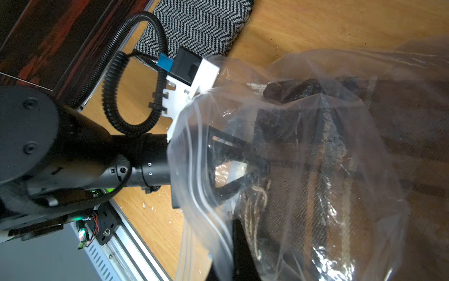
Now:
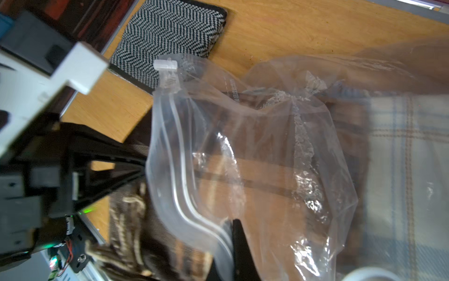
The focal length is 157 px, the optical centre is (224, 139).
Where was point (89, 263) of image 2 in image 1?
[113, 237]
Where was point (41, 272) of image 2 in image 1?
[70, 242]
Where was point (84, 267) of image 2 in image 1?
[108, 240]
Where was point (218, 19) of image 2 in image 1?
[245, 7]
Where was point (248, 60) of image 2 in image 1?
[274, 50]
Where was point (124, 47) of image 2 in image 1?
[150, 34]
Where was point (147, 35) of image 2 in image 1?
[172, 23]
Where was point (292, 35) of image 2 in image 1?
[322, 25]
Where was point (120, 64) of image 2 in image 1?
[145, 50]
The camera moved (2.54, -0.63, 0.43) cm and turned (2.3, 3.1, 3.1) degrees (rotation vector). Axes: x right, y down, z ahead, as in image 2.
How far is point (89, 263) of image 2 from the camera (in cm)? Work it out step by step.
In image 1: (113, 237)
Lens distortion: small, but non-square pixels can throw off triangulation
Depth by eye ≈ 34.5 cm
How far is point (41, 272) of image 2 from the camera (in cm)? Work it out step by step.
In image 1: (70, 242)
Lens distortion: small, but non-square pixels can throw off triangulation
Depth by eye ≈ 36.7 cm
